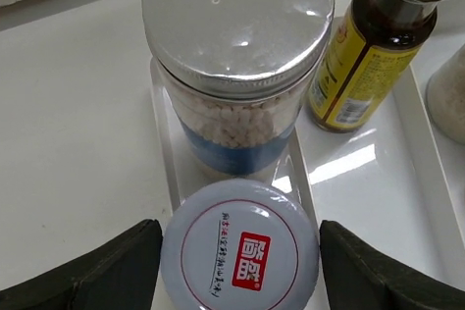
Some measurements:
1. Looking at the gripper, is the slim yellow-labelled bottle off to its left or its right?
right
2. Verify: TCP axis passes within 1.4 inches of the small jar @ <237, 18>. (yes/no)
no
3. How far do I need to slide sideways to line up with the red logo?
0.2 inches to the right
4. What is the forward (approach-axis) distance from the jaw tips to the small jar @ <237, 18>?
0.9 inches
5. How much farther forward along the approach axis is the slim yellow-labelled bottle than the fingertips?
2.7 inches
